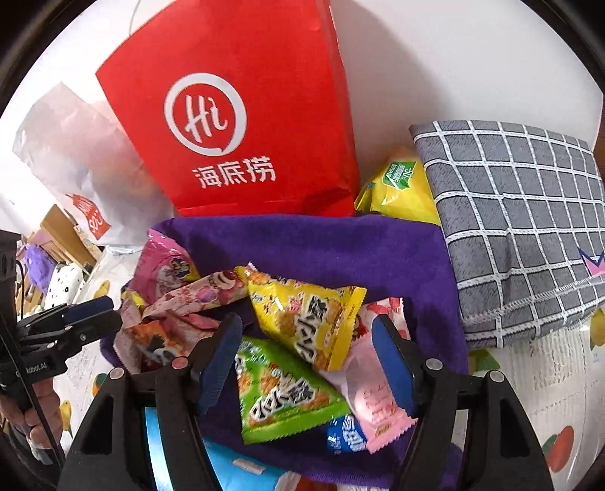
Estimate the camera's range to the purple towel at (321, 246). The purple towel at (321, 246) sits about 0.227 metres away.
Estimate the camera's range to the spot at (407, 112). The spot at (407, 112) sits about 0.219 metres away.
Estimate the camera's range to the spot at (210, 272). The spot at (210, 272) sits about 0.249 metres away.
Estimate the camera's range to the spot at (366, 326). The spot at (366, 326) sits about 0.151 metres away.
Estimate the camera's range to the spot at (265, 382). The spot at (265, 382) sits about 0.124 metres away.
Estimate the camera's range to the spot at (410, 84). The spot at (410, 84) sits about 0.190 metres away.
